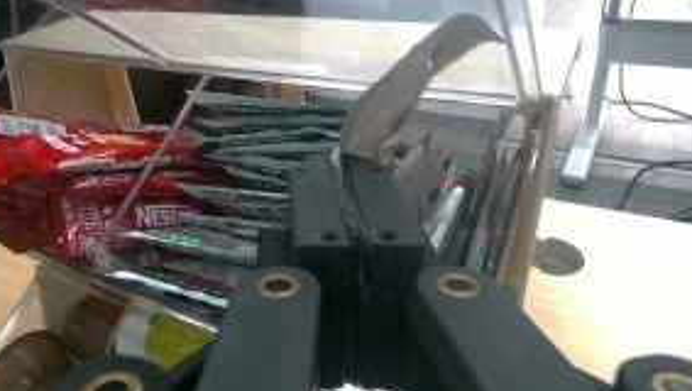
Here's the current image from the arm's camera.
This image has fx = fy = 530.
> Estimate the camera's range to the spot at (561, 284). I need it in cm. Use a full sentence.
In camera coordinates, the spot at (561, 284) has a depth of 44.7 centimetres.
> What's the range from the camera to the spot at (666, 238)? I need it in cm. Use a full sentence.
Along the camera's viewing axis, the spot at (666, 238) is 48.8 centimetres out.
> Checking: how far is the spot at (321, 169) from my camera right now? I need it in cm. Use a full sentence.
The range from the camera to the spot at (321, 169) is 11.3 centimetres.
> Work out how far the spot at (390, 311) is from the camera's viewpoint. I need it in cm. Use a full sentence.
The spot at (390, 311) appears at a camera distance of 8.2 centimetres.
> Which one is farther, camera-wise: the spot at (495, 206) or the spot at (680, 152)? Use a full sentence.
Of the spot at (495, 206) and the spot at (680, 152), the one farther from the camera is the spot at (680, 152).
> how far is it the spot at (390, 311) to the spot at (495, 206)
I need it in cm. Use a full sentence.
The direct distance between the spot at (390, 311) and the spot at (495, 206) works out to 8.6 centimetres.
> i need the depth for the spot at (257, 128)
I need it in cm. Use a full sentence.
From the viewpoint of this photo, the spot at (257, 128) is 20.3 centimetres away.
